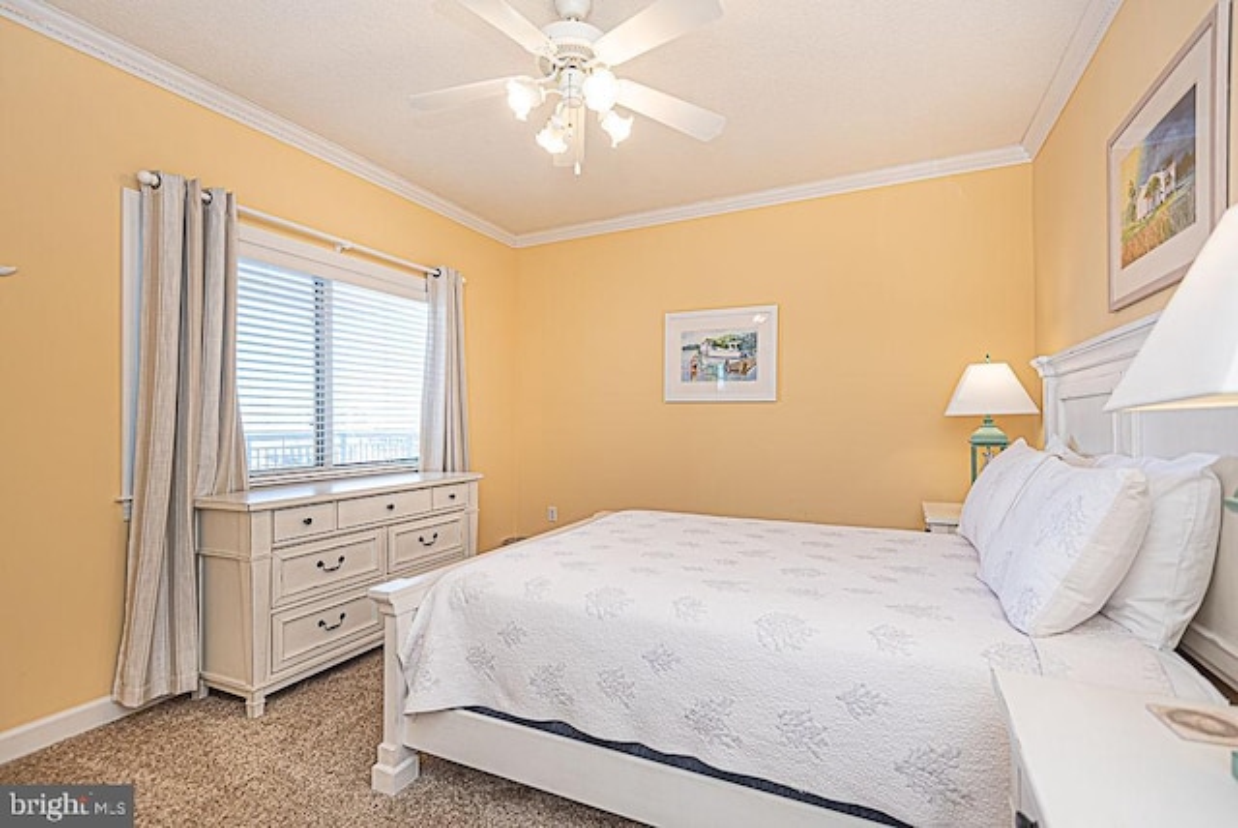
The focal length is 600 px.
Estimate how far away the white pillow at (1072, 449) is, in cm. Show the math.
Opposite edges: (1047, 440), (1095, 464)
True size ≈ 20.1 cm
Size in the image = √((1095 − 1047)² + (464 − 440)²) = 54 px
Distance = focal length × true size ÷ size in the image = 600 × 20.1 ÷ 54 = 223.3 cm
